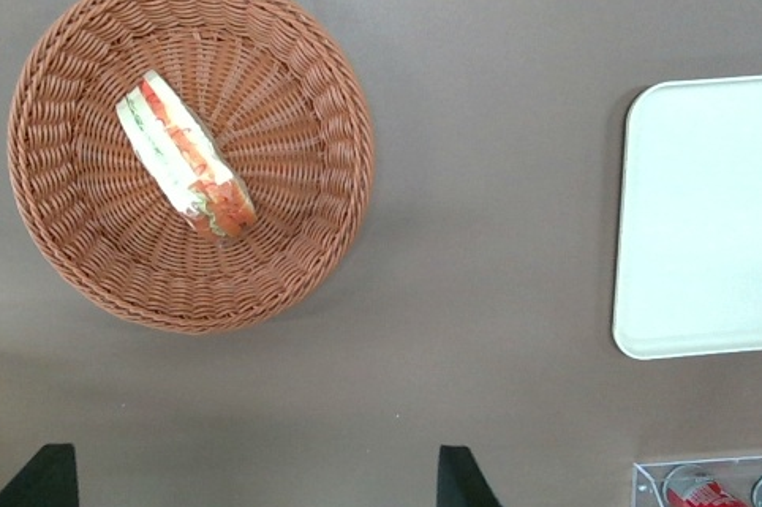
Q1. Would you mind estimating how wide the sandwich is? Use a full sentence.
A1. A grasp on the sandwich requires a jaw opening of about 5.0 cm.

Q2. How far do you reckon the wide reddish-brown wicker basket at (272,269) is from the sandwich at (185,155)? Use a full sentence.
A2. The 3D distance between the wide reddish-brown wicker basket and the sandwich comes to 14.8 cm.

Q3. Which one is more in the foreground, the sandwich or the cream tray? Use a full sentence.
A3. Of the sandwich and the cream tray, the lower depth value goes to the sandwich.

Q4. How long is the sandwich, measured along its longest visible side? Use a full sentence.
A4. Judging from the image, the sandwich is about 14.3 cm long.

